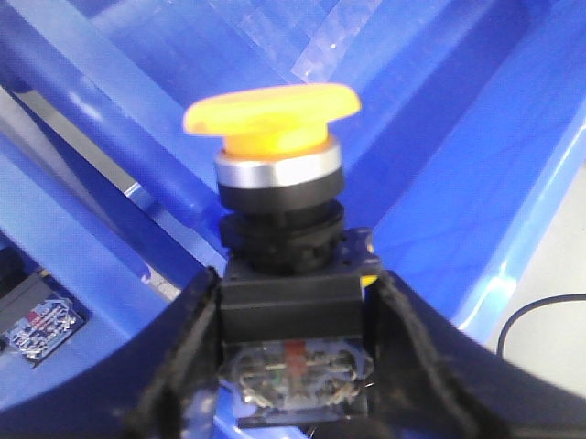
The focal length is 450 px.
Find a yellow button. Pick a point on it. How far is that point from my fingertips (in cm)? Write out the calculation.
Where the fingertips would meet: pixel (292, 329), depth ≈ 11.6 cm
Yellow button: pixel (271, 123), depth ≈ 9.2 cm
Forward = object depth − fingertip depth = 9.2 − 11.6 = -2.4 cm
Right of the fingertips ≈ -0.4 cm
Down from the fingertips ≈ -4.9 cm
Straight-line distance = √(forward² + right² + down²) = √((-2.4)² + (-0.4)² + (-4.9)²) = 5.5 cm
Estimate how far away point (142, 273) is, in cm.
14.6
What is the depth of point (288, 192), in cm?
9.8
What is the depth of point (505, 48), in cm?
44.6
